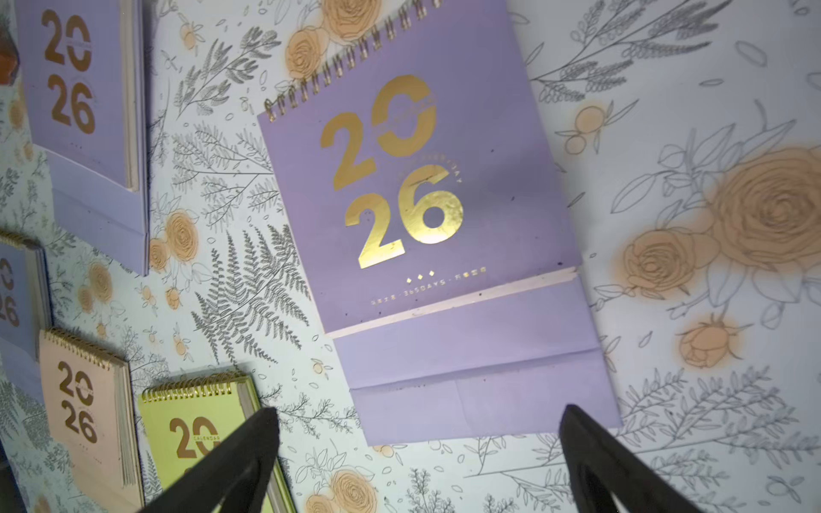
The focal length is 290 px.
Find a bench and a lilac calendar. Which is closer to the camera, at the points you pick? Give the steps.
Bench: pixel (665, 66), depth: about 11.9 cm
Lilac calendar: pixel (422, 222), depth: about 16.2 cm
Compare the depths: 11.9 < 16.2
Answer: bench
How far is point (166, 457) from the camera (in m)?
0.272
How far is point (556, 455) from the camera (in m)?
0.157
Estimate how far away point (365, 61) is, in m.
0.164
